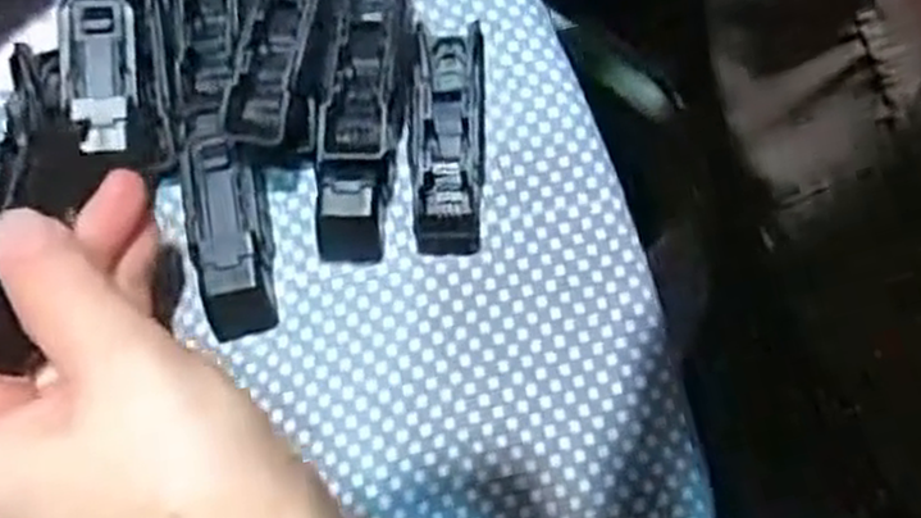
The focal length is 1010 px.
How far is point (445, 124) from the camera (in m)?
0.29
